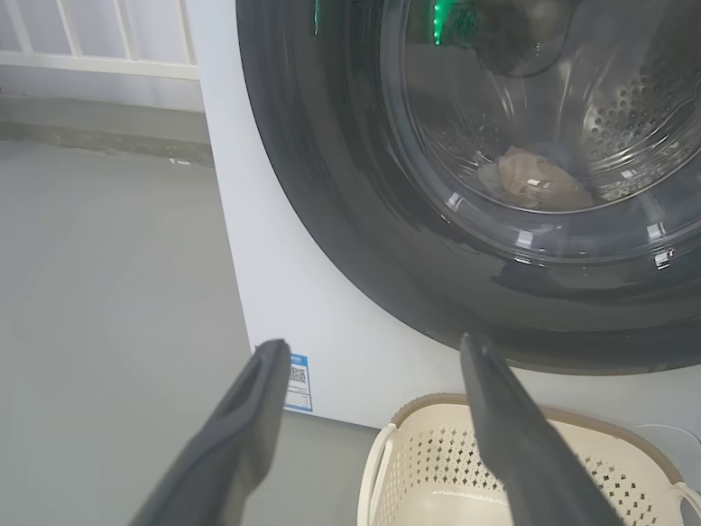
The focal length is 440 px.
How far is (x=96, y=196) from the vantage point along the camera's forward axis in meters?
1.140

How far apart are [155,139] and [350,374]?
1025 mm

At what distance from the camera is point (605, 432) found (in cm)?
41.4

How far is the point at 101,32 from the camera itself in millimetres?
1258

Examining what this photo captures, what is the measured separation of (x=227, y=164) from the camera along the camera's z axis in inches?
17.17

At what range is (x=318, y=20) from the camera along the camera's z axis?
0.315 meters

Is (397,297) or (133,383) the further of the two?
(133,383)

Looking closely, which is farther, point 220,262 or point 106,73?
point 106,73

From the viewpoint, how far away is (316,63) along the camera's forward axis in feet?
1.074

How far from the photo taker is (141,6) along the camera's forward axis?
1192mm

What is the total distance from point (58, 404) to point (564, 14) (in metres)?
0.740

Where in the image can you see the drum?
[650, 107]

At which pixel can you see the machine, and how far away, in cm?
(280, 297), 52.2 cm

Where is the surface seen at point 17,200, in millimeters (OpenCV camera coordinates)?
(-792, -147, 1107)

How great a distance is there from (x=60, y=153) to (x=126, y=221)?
1.693 feet

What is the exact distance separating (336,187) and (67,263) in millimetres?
750

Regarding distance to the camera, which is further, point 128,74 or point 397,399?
point 128,74

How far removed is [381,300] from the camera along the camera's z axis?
1.430ft

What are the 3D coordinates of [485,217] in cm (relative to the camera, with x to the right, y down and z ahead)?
(12.2, -4.0, 38.9)
